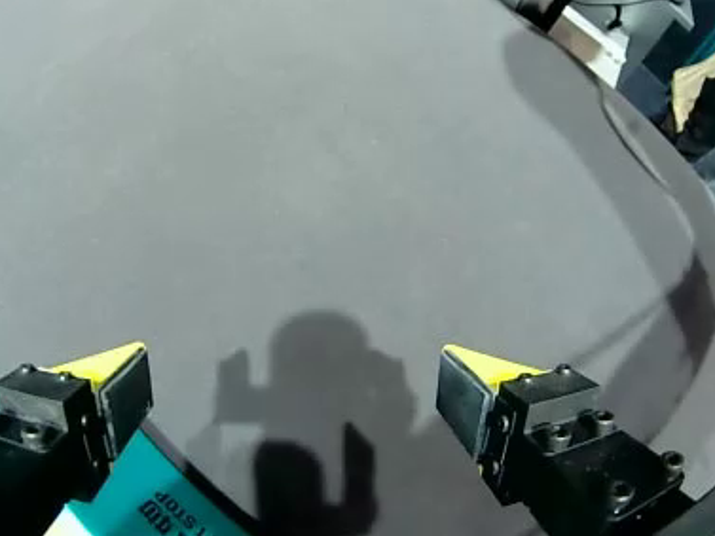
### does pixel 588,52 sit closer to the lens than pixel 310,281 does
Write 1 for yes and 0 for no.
0

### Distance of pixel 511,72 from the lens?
It's about 38.8 cm away.

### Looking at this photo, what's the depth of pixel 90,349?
Looks like 25.1 cm.

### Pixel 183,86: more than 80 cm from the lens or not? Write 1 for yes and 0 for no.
0

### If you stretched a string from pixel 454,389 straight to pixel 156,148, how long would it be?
It's about 31.0 cm.

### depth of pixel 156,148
Somewhere near 30.3 cm.

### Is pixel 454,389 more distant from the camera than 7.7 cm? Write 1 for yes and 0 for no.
1

